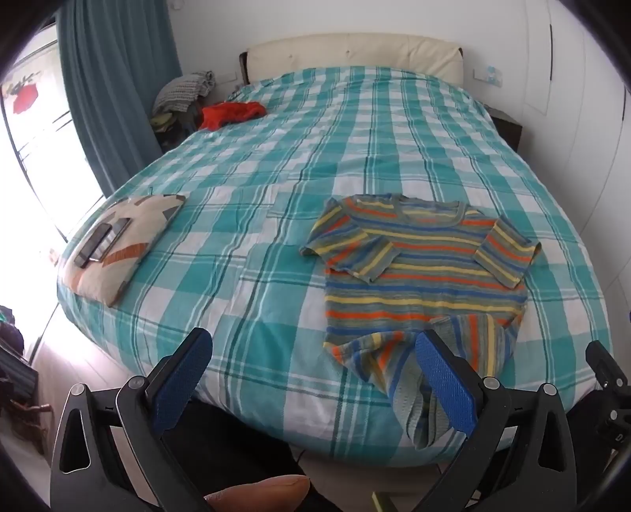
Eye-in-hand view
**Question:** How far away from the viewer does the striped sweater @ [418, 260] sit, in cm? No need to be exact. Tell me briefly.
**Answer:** 40 cm from the camera.

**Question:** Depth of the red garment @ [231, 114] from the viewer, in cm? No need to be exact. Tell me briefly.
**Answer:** 120 cm from the camera.

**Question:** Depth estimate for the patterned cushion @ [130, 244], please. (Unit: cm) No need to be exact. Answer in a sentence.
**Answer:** The depth is 48 cm.

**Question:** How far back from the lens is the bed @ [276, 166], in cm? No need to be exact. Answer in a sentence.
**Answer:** It's about 70 cm away.

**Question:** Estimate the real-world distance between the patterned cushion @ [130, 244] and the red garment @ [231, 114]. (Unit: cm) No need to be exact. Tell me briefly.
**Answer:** Around 110 cm.

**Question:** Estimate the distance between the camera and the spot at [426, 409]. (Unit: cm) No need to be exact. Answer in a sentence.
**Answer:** The spot at [426, 409] sits about 23 cm away.

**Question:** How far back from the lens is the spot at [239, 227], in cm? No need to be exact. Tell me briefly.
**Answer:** About 53 cm.

